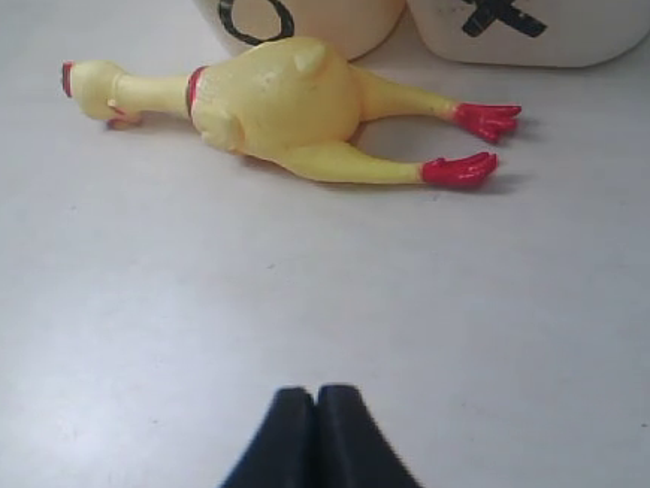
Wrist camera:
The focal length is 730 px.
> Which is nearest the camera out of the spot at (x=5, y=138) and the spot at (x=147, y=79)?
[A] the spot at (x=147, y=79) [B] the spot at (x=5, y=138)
[A] the spot at (x=147, y=79)
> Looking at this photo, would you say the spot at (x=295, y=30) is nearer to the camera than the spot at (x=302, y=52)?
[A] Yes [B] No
[B] No
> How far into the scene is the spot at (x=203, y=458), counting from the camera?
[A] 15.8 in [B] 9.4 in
[A] 15.8 in
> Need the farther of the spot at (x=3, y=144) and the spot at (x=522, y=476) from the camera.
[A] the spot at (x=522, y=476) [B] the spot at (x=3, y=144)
[B] the spot at (x=3, y=144)
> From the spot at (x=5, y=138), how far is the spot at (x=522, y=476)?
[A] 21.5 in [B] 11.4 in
[A] 21.5 in
